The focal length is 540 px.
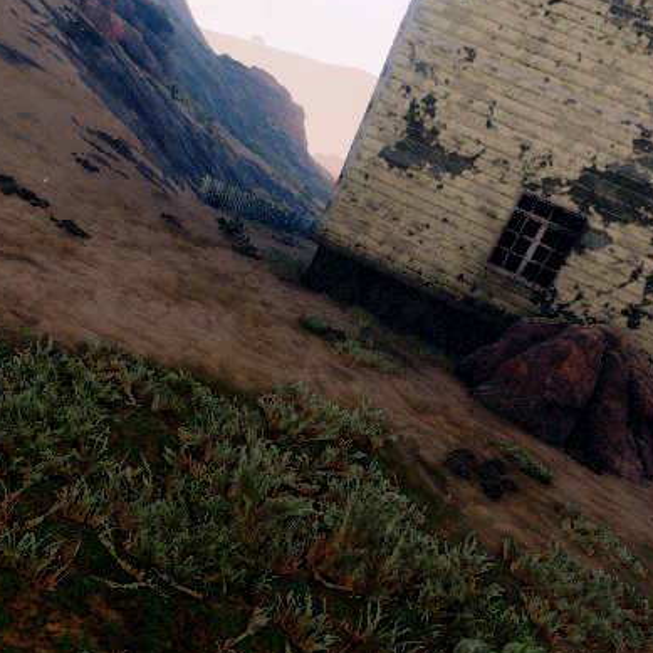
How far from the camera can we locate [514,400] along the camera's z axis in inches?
292

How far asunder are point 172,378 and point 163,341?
1.06 meters

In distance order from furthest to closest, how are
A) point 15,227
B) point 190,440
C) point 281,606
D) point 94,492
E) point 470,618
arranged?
point 15,227 > point 190,440 > point 470,618 > point 94,492 > point 281,606

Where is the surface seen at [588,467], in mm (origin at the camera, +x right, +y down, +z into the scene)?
(3368, 1840, 6720)

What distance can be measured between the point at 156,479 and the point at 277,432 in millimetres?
1266

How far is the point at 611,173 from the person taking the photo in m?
10.2

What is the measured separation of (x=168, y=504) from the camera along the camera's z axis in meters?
2.27

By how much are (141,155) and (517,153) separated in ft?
31.6

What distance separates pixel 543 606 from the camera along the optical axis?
9.00ft

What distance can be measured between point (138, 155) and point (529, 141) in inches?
382

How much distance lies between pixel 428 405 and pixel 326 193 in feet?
184

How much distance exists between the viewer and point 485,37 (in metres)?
10.6

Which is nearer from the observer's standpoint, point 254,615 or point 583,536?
point 254,615

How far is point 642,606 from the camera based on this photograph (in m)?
3.26

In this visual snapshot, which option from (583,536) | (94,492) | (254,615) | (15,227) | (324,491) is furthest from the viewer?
(15,227)

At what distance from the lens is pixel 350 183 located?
1136cm

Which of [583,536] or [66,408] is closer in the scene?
[66,408]

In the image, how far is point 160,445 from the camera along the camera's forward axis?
2.73 meters

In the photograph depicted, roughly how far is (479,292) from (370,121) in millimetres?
3945

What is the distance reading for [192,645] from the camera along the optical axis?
1.60 meters

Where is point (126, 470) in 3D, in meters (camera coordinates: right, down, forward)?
(-0.88, 0.64, 2.29)

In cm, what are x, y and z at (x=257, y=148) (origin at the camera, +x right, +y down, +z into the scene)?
(-671, -1669, 5534)

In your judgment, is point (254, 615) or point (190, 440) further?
point (190, 440)
